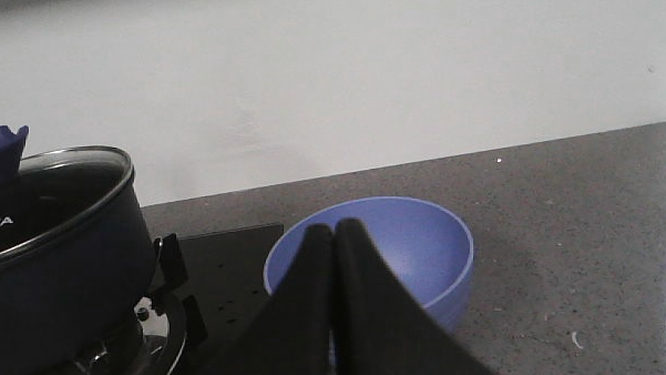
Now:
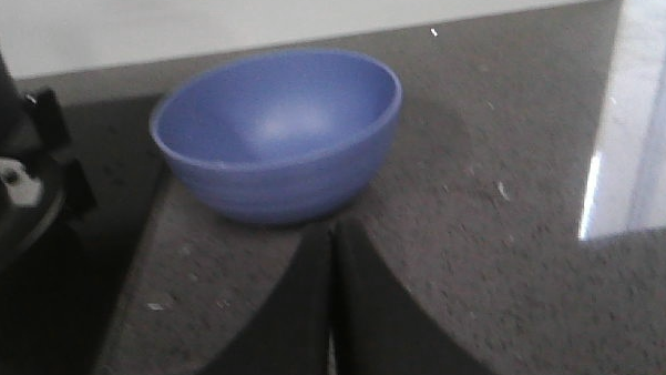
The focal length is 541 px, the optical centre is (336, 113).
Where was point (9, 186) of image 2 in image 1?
[141, 322]
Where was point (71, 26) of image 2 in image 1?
[179, 162]
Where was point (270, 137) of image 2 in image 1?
hidden
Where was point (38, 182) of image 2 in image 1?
[163, 317]
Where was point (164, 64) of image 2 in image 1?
[256, 194]
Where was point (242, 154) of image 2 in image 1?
hidden
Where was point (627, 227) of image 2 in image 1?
out of view
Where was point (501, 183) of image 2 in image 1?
[574, 331]
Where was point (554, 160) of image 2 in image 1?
[623, 307]
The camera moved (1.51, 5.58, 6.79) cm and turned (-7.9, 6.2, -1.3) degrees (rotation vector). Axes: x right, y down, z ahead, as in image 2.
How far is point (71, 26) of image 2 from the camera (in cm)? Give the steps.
Same point in image 1: (179, 162)
Lens distortion: small
Without the rotation = (179, 162) rotated by (7.9, -6.2, 1.3) degrees = (113, 83)
Shift in y = 83 − 26 = 57 px
Pixels from centre = 83 − 113 = -30 px
Depth = (focal length × move down − pixels from centre × move ahead) ÷ shift = (541 × 5.58 − (-30) × 6.79) ÷ 57 = (3018.78 − (-203.7)) ÷ 57 = 3222.48 ÷ 57 = 56.5 cm
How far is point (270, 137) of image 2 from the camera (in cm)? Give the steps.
Same point in image 1: hidden, so can't triangulate
Depth ≈ 40.3 cm
